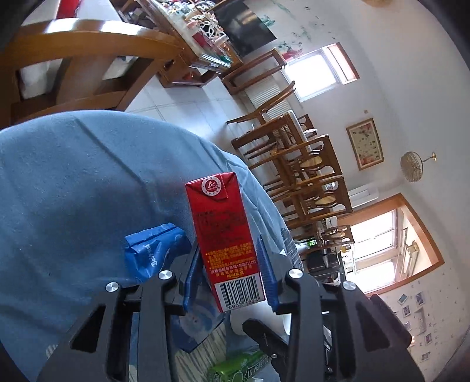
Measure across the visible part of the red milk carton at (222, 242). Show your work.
Physical size ~ 3.1 cm
Edge pixels: (199, 248), (251, 235)
Size in pixels = sqrt((251 - 199)**2 + (248 - 235)**2) = 54 px
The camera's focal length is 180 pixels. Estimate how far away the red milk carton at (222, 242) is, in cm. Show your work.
Distance from the camera = focal length * physical size / size in pixels = 180 * 3.1 / 54 = 10.3 cm
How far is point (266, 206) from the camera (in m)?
0.287
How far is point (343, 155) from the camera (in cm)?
305.7
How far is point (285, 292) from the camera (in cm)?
7.0
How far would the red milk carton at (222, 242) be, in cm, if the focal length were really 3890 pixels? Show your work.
Distance from the camera = focal length * physical size / size in pixels = 3890 * 3.1 / 54 = 223.3 cm
